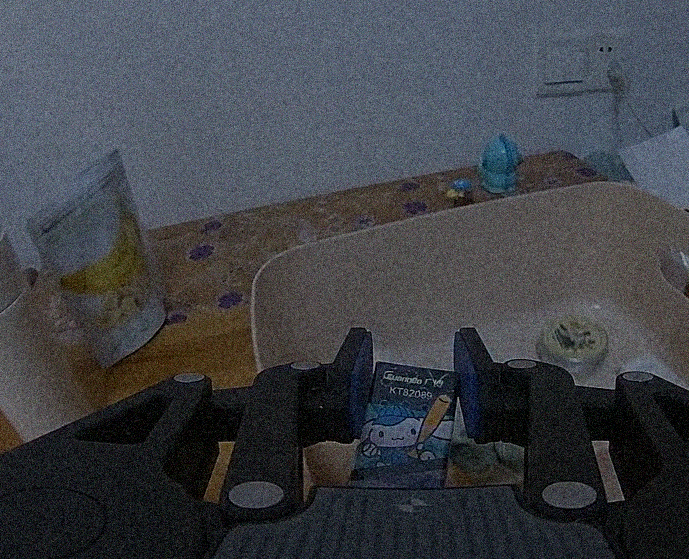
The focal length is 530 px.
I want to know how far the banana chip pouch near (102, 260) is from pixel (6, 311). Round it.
They're about 6 inches apart.
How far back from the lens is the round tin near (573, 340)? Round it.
15 inches.
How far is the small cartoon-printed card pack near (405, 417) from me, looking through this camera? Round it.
About 5 inches from the camera.
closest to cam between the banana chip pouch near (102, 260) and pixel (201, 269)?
That would be the banana chip pouch near (102, 260).
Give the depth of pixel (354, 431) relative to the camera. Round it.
Depth: 4 inches.
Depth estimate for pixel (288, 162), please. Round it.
Looks like 25 inches.
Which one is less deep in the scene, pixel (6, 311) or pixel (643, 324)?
Pixel (6, 311) is closest.
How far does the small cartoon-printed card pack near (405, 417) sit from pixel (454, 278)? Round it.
Around 11 inches, point to point.
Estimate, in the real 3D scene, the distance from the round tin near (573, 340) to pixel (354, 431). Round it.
It comes to 12 inches.
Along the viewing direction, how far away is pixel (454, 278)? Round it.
15 inches or so.
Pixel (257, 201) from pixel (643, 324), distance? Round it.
The distance is about 18 inches.
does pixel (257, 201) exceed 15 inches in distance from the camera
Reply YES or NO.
YES.
